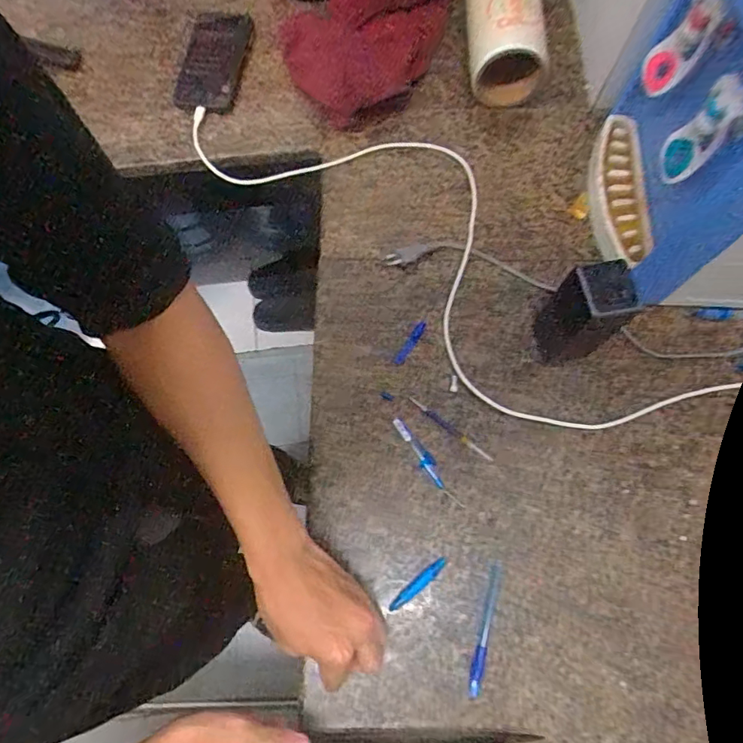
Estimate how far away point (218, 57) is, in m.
0.698
